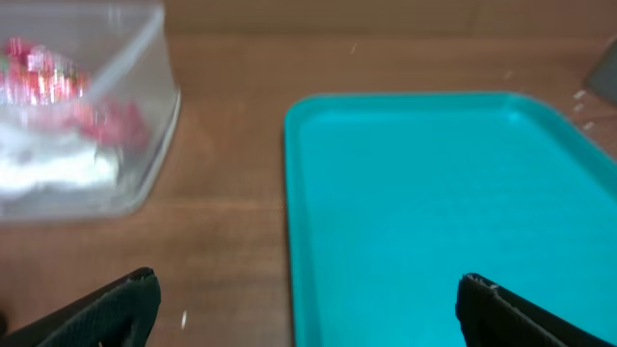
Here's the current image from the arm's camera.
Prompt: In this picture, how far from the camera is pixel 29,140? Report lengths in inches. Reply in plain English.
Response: From the lens, pixel 29,140 is about 10.1 inches away.

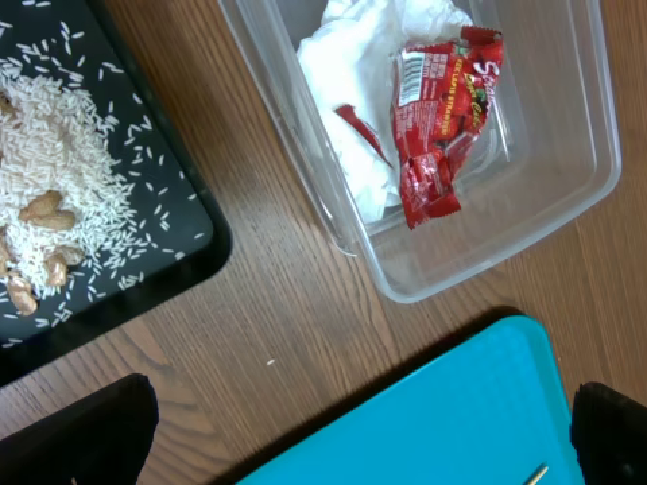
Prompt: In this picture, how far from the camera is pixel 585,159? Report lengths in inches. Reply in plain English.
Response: From the lens, pixel 585,159 is about 11.2 inches away.

